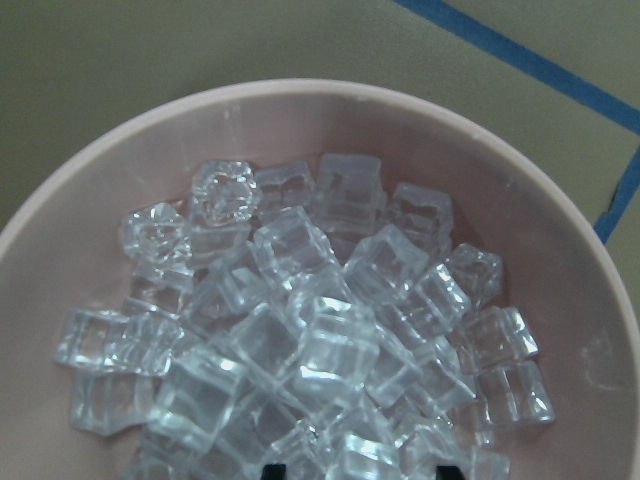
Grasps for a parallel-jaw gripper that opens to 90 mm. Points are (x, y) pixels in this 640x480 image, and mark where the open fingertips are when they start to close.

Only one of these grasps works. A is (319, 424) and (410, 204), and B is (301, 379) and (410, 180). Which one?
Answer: A

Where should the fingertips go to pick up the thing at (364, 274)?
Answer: [[232, 323], [435, 297]]

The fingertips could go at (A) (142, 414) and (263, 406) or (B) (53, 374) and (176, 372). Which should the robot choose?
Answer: A

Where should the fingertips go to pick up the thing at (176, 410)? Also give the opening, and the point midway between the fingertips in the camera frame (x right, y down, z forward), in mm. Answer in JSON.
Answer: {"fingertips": [[142, 351], [261, 423]], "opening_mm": 48, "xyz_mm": [-41, 52, 161]}

